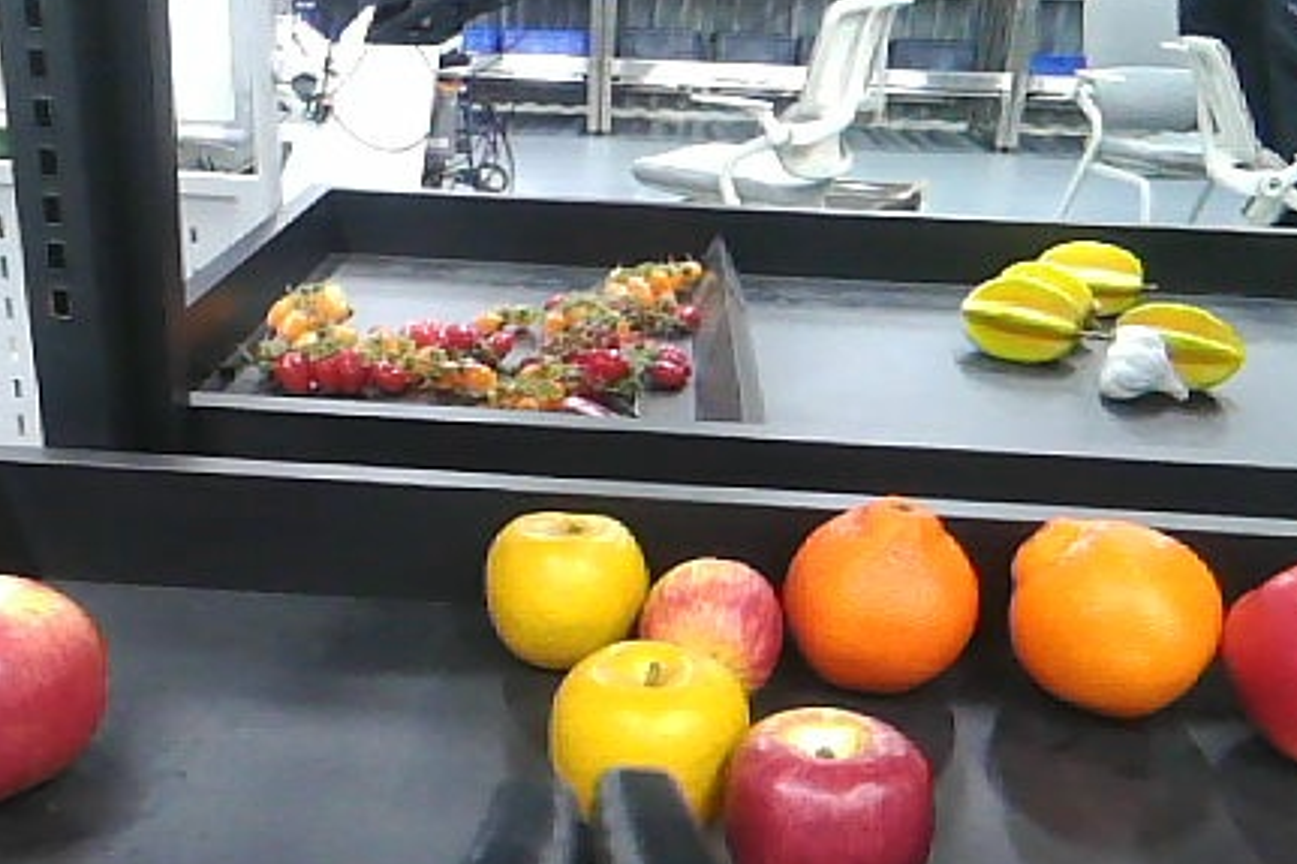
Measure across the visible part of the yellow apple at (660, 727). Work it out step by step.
Actual span ≈ 8.0 cm
Opposite edges: (549, 725), (747, 730)
Span in pixels = √((747 - 549)² + (730 - 725)²) = 198 px
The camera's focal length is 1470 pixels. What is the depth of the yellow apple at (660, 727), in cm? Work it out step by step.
Distance = focal length × actual span / span in pixels = 1470 × 8.0 / 198 = 59.4 cm
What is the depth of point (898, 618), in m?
0.703
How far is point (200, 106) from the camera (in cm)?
143.0
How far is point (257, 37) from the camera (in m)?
1.419
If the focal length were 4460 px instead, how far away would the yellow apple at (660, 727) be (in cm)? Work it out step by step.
Distance = focal length × actual span / span in pixels = 4460 × 8.0 / 198 = 180.2 cm
